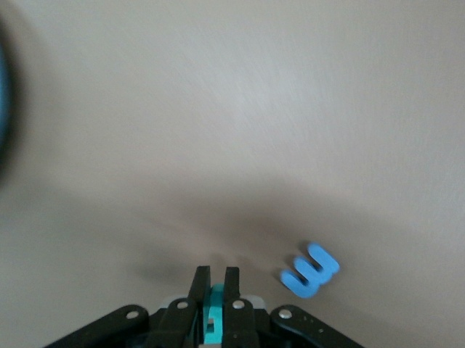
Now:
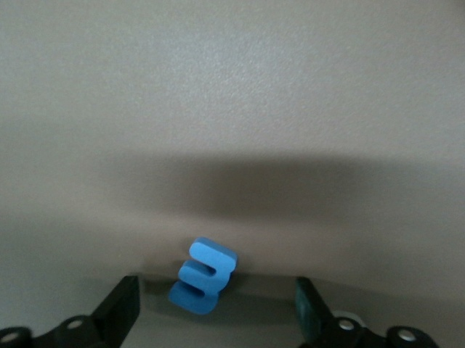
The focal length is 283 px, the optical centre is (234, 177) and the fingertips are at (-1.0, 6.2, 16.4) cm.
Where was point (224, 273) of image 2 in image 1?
[328, 272]
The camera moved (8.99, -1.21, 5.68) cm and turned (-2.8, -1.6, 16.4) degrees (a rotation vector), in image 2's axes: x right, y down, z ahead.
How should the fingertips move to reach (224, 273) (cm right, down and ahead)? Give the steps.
Match in image 1: (328, 272)
Lens distortion: small
Corrected for the turn = (328, 272) rotated by (2.8, 1.6, -16.4) degrees = (357, 227)
Shift in x = 357 - 224 = 133 px
Pixels from centre = 357 - 234 = 123 px
Depth = (focal length · move right - pixels from centre · move ahead) / shift = (283 · 8.99 - 123 · 5.68) / 133 = (2544.17 - 698.64) / 133 = 1845.53 / 133 = 13.9 cm
Right of the camera = (x - centre x) · depth / focal length = (224 - 234) · 13.9 / 283 = -0.5 cm
Down from the camera = (y - centre y) · depth / focal length = (273 - 177) · 13.9 / 283 = 4.7 cm
From the fingertips = (right, down, depth) - fingertips = (-0.5, 4.7, 13.9) - (-1.0, 6.2, 16.4) = (0.5, -1.5, -2.5) cm
Would closing now pinch that exact spot? maybe
